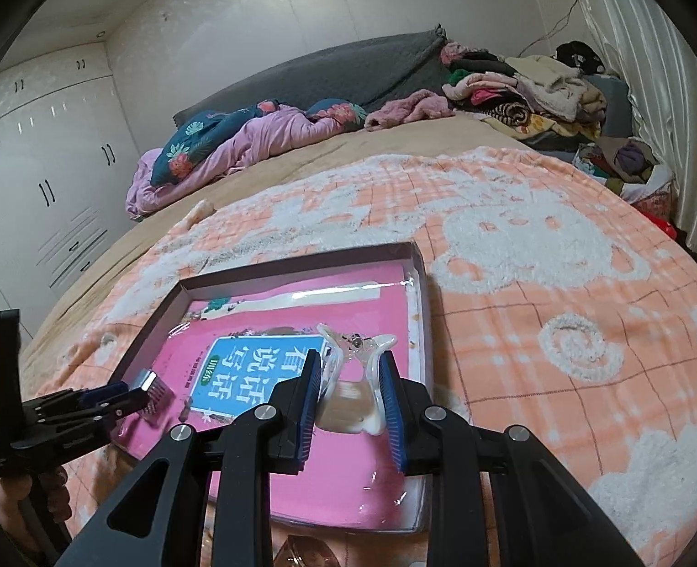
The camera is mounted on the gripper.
The estimated distance from the surface at (336, 101) to the surface at (568, 355) is 1500 mm.
The distance of the surface at (301, 74) from the surface at (147, 359) is about 1981 mm.
In the depth comparison of the surface at (156, 240) and the surface at (336, 101), the closer one is the surface at (156, 240).
The distance from the surface at (408, 106) to the surface at (156, 240) is 1238 mm.
Between the surface at (325, 176) and the surface at (568, 355), the one lying at greater depth is the surface at (325, 176).
From where the picture was taken, the surface at (147, 359) is about 255 mm away.
In camera coordinates, the surface at (408, 106) has a depth of 1157 mm.
The surface at (301, 74) is at a depth of 1518 mm.
